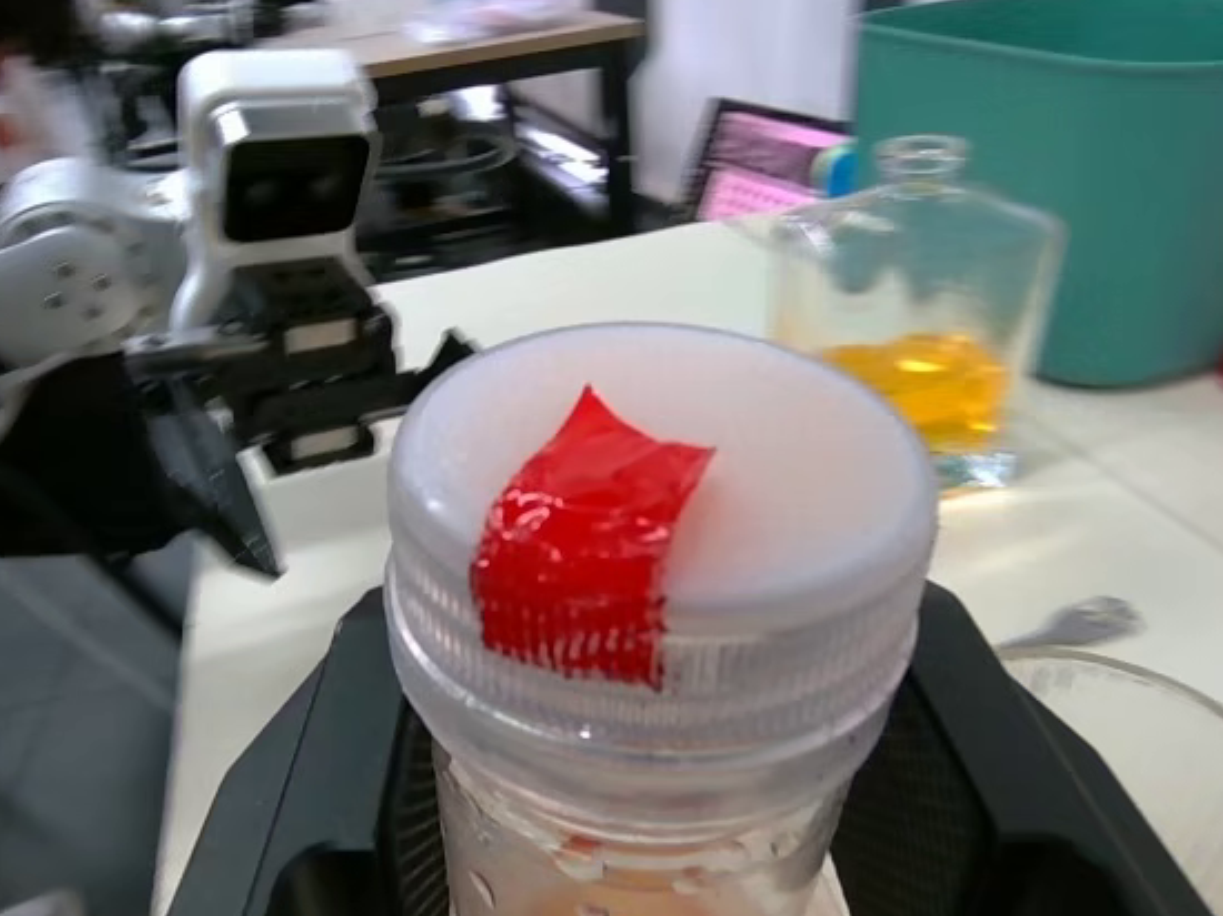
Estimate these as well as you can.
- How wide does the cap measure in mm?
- 37 mm
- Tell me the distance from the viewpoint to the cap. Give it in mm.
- 56 mm
